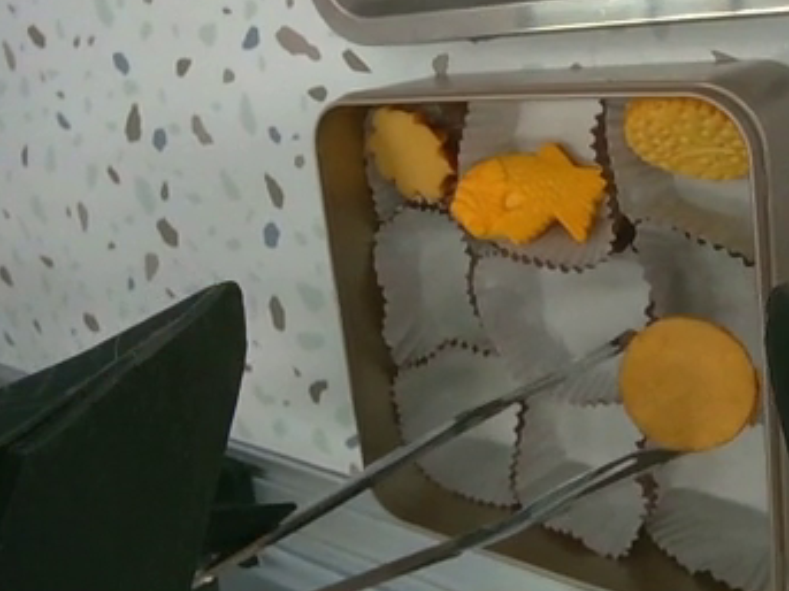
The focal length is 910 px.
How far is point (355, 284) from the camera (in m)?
0.382
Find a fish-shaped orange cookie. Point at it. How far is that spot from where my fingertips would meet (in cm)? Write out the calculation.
Where the fingertips would meet: at (504, 307), depth ≈ 14.9 cm
Fish-shaped orange cookie: at (511, 196), depth ≈ 34.7 cm
Ahead = object depth - fingertip depth = 34.7 - 14.9 = 19.8 cm
Right of the fingertips ≈ 0.1 cm
Down from the fingertips ≈ -1.9 cm
Distance = √(ahead² + right² + down²) = √(19.8² + 0.1² + (-1.9)²) = 19.9 cm
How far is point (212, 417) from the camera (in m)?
0.133
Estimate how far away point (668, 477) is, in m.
0.359
